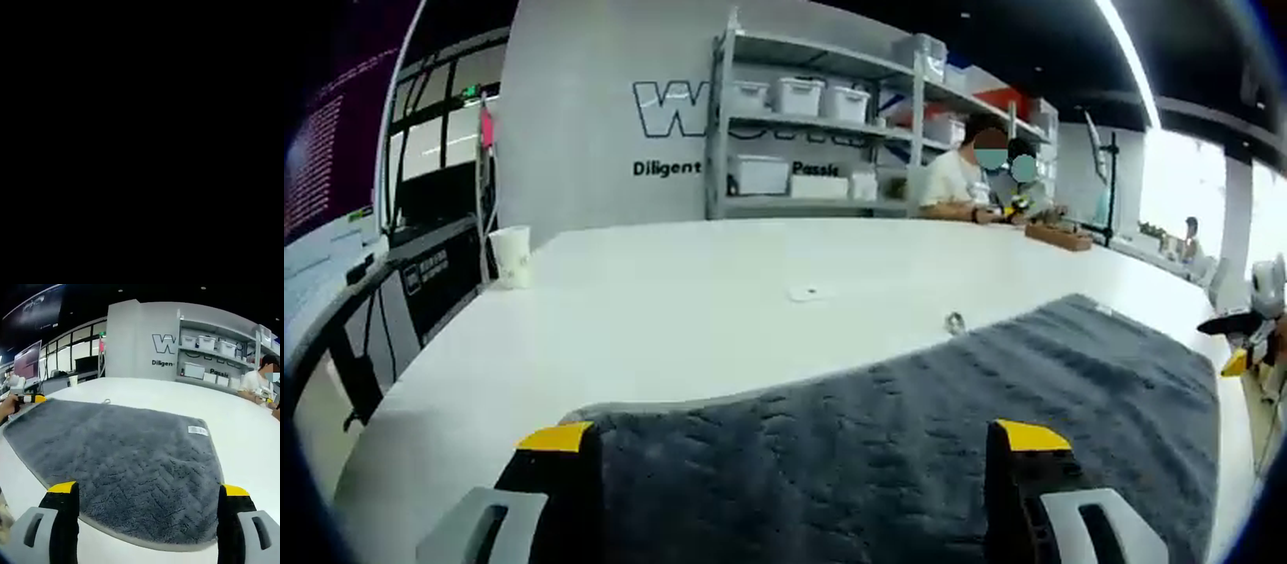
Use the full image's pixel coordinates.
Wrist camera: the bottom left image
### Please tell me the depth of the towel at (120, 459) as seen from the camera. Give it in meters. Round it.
0.19

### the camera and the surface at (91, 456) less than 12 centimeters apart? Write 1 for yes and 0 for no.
0

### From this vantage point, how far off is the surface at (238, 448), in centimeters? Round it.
23

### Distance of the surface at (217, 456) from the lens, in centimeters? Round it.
20

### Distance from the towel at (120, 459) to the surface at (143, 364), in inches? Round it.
110

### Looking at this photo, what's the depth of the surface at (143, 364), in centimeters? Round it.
260

